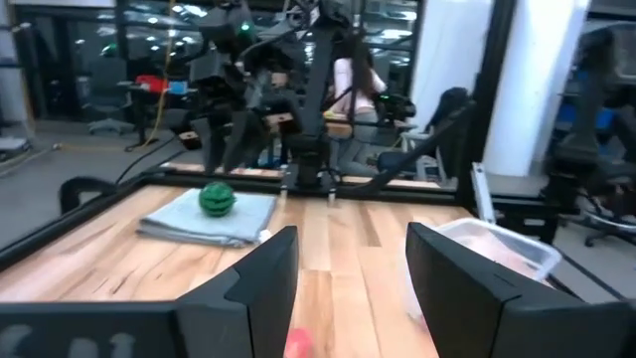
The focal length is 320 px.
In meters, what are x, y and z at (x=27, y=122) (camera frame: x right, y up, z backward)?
(-3.309, 0.668, -3.586)

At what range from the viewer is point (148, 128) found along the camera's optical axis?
3.849m

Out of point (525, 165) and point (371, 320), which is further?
point (525, 165)

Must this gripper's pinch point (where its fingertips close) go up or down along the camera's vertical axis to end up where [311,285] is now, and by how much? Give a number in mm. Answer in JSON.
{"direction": "down", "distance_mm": 114}

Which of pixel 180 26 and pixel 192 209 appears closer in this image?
pixel 192 209

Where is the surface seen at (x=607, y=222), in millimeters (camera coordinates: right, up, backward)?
(2551, -357, -2837)

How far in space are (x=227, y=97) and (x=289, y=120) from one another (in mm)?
87

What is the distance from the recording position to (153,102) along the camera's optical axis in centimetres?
372.3

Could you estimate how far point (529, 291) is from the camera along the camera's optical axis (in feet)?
0.201

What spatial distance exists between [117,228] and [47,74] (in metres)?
4.871

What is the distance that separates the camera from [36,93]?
13.126 feet

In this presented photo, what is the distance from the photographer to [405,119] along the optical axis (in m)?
2.036

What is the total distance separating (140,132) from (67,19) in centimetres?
166.4

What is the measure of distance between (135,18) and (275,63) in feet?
15.010

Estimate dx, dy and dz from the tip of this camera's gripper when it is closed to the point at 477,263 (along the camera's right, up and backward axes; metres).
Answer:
(0.026, 0.000, 0.035)

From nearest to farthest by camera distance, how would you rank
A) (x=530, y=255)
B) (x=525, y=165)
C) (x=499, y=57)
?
(x=530, y=255), (x=499, y=57), (x=525, y=165)

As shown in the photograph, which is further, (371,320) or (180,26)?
(180,26)

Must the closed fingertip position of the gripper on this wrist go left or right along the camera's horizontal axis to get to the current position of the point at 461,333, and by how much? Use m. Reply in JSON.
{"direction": "right", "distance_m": 0.022}

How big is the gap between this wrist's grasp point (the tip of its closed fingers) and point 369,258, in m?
0.400

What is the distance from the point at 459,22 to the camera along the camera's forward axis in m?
3.911

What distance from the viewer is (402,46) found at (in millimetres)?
4178

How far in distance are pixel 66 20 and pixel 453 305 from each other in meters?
5.308

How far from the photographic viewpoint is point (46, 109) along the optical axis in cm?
411.4

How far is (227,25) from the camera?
394 mm

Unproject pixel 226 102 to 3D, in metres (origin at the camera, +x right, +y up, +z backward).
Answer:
(-0.124, 0.103, -0.418)

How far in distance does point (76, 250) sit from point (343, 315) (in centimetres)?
38.0

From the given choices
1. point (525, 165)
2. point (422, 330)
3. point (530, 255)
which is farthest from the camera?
point (525, 165)
